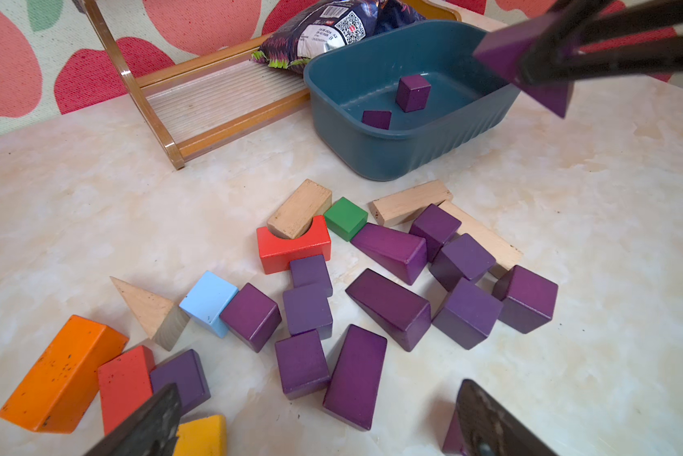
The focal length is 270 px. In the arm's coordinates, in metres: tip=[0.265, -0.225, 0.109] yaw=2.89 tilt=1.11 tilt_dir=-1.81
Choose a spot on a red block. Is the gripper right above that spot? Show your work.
Red block: at (123, 374)
Where the gripper would land: (318, 420)
Offset right in the picture ~ -0.127 m
Offset up in the picture ~ 0.023 m
Picture right, in the arm's axes = (cos(yaw), sin(yaw)) = (cos(2.89), sin(2.89)) = (-0.969, 0.249)
Picture up, in the arm's axes = (-sin(yaw), cos(yaw)) = (-0.249, -0.969)
Move = offset right * picture right + offset up * picture up = -0.127 * (-0.969, 0.249) + 0.023 * (-0.249, -0.969) = (0.117, -0.054) m
New position = tip + move = (0.265, -0.225) + (0.117, -0.054) = (0.382, -0.279) m
Length of the move = sqrt(0.117**2 + (-0.054)**2) = 0.129 m
Lined up (within 0.02 m)? 0.129 >= 0.02, so no
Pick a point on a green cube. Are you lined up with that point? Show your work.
Green cube: at (345, 216)
Where the gripper would land: (318, 420)
Offset right in the picture ~ 0.026 m
Offset up in the picture ~ 0.146 m
Picture right, in the arm's axes = (cos(yaw), sin(yaw)) = (cos(2.89), sin(2.89)) = (-0.969, 0.249)
Picture up, in the arm's axes = (-sin(yaw), cos(yaw)) = (-0.249, -0.969)
Move = offset right * picture right + offset up * picture up = 0.026 * (-0.969, 0.249) + 0.146 * (-0.249, -0.969) = (-0.062, -0.135) m
New position = tip + move = (0.265, -0.225) + (-0.062, -0.135) = (0.203, -0.360) m
Length of the move = sqrt((-0.062)**2 + (-0.135)**2) = 0.149 m
Lined up (within 0.02 m)? 0.149 >= 0.02, so no
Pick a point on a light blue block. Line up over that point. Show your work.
Light blue block: at (213, 292)
Where the gripper would land: (318, 420)
Offset right in the picture ~ -0.074 m
Offset up in the picture ~ 0.071 m
Picture right, in the arm's axes = (cos(yaw), sin(yaw)) = (cos(2.89), sin(2.89)) = (-0.969, 0.249)
Picture up, in the arm's axes = (-sin(yaw), cos(yaw)) = (-0.249, -0.969)
Move = offset right * picture right + offset up * picture up = -0.074 * (-0.969, 0.249) + 0.071 * (-0.249, -0.969) = (0.054, -0.087) m
New position = tip + move = (0.265, -0.225) + (0.054, -0.087) = (0.319, -0.312) m
Length of the move = sqrt(0.054**2 + (-0.087)**2) = 0.102 m
Lined up before moving (within 0.02 m)? 0.102 >= 0.02, so no
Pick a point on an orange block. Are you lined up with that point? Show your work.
Orange block: at (48, 403)
Where the gripper would land: (318, 420)
Offset right in the picture ~ -0.156 m
Offset up in the picture ~ 0.006 m
Picture right, in the arm's axes = (cos(yaw), sin(yaw)) = (cos(2.89), sin(2.89)) = (-0.969, 0.249)
Picture up, in the arm's axes = (-sin(yaw), cos(yaw)) = (-0.249, -0.969)
Move = offset right * picture right + offset up * picture up = -0.156 * (-0.969, 0.249) + 0.006 * (-0.249, -0.969) = (0.150, -0.045) m
New position = tip + move = (0.265, -0.225) + (0.150, -0.045) = (0.415, -0.270) m
Length of the move = sqrt(0.150**2 + (-0.045)**2) = 0.157 m
Lined up (within 0.02 m)? 0.157 >= 0.02, so no
